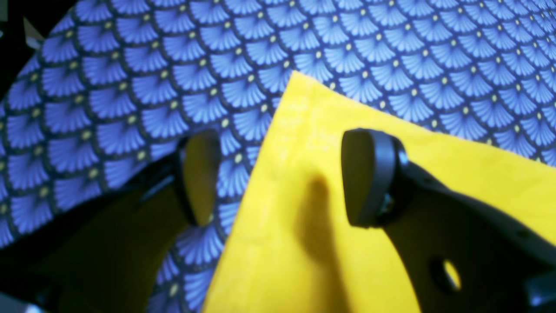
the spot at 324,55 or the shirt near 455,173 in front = The shirt near 455,173
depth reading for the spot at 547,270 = 0.042m
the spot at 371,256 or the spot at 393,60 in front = The spot at 371,256
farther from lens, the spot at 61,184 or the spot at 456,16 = The spot at 456,16
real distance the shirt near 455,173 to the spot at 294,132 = 0.110m
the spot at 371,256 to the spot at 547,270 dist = 0.100m
